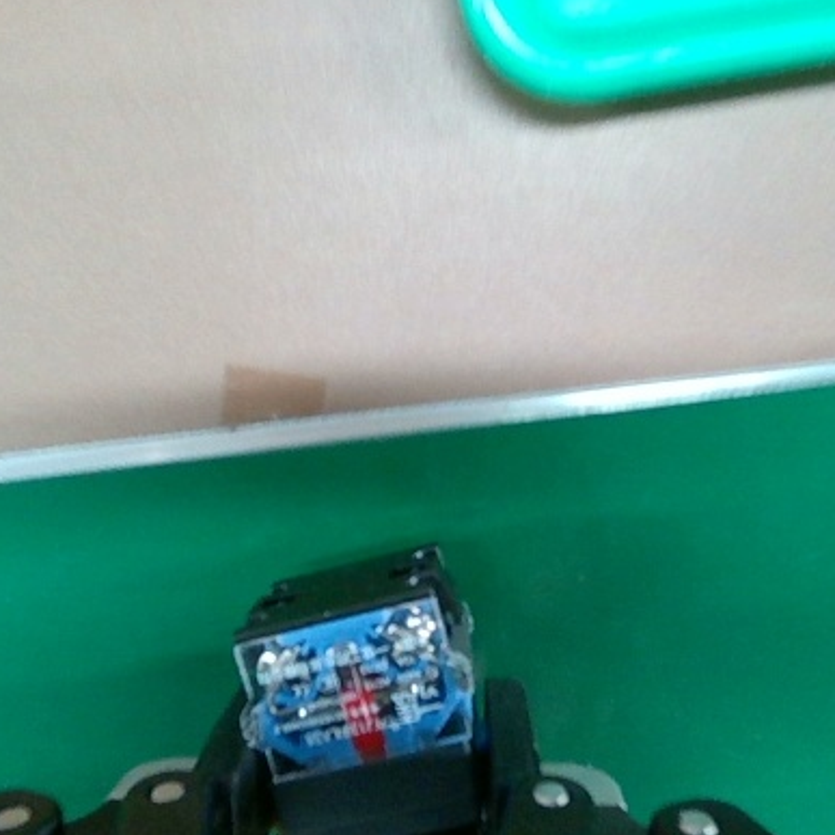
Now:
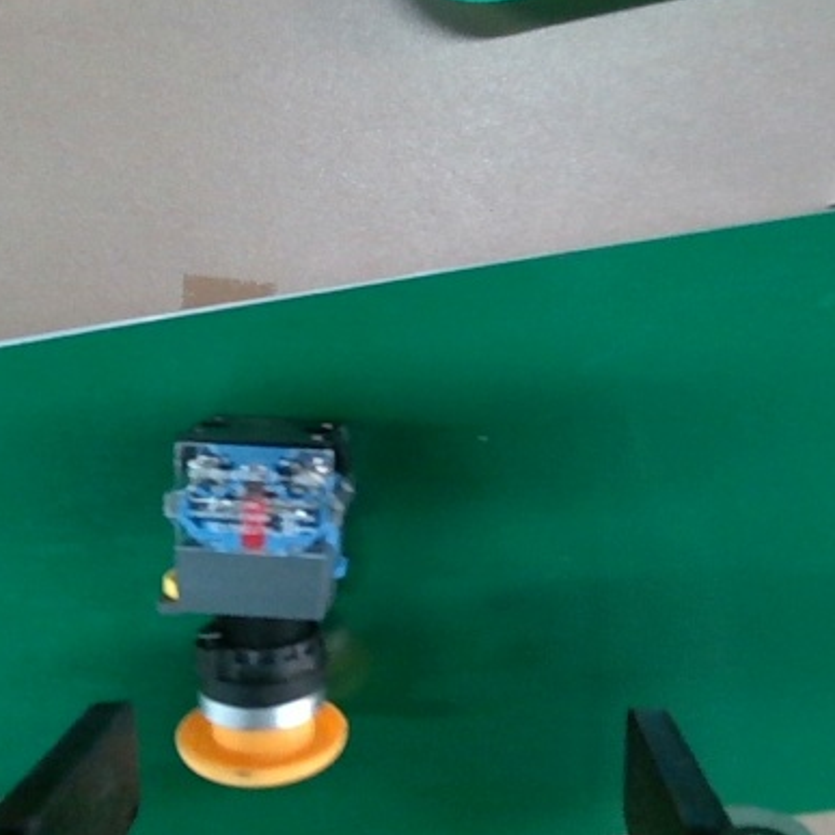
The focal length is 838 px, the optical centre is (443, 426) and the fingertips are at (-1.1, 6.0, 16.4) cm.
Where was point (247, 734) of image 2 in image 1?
out of view
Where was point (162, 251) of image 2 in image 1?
[203, 338]
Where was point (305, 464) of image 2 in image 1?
[404, 625]
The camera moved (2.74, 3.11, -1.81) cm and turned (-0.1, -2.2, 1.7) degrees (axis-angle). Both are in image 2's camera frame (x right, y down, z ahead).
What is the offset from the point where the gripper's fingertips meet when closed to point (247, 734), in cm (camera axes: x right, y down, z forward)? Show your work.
Match in image 1: out of view, so can't triangulate
Depth ≈ 17.7 cm
Right of the camera = (x − centre x) × depth ÷ focal length = (247 − 443) × 17.7 ÷ 838 = -4.1 cm
Down from the camera = (y − centre y) × depth ÷ focal length = (734 − 426) × 17.7 ÷ 838 = 6.5 cm
From the fingertips = (right, down, depth) − fingertips = (-4.1, 6.5, 17.7) − (-1.1, 6.0, 16.4) = (-3.0, 0.5, 1.3) cm
Between the fingers? maybe
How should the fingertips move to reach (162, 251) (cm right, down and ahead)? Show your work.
Match in image 1: (203, 338)
Lens distortion: small
Corrected for the turn = (203, 338) rotated by (0.1, 2.2, -1.7) degrees = (235, 344)
Shift in y = 344 − 251 = 93 px
Pixels from centre = 344 − 426 = -82 px
Depth = (focal length × move down − pixels from centre × move ahead) ÷ shift = (838 × 3.11 − (-82) × (-1.81)) ÷ 93 = (2606.18 − 148.42) ÷ 93 = 2457.76 ÷ 93 = 26.4 cm
Right of the camera = (x − centre x) × depth ÷ focal length = (162 − 443) × 26.4 ÷ 838 = -8.9 cm
Down from the camera = (y − centre y) × depth ÷ focal length = (251 − 426) × 26.4 ÷ 838 = -5.5 cm
From the fingertips = (right, down, depth) − fingertips = (-8.9, -5.5, 26.4) − (-1.1, 6.0, 16.4) = (-7.8, -11.5, 10.0) cm
Between the fingers? no
